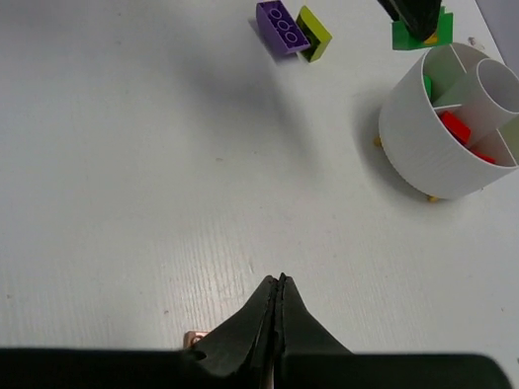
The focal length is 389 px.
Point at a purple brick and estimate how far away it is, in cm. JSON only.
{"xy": [282, 25], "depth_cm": 41.4}
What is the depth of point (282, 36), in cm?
41.0
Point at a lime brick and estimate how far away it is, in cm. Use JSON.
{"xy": [314, 32], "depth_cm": 41.2}
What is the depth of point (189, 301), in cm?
30.1
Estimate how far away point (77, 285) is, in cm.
27.5
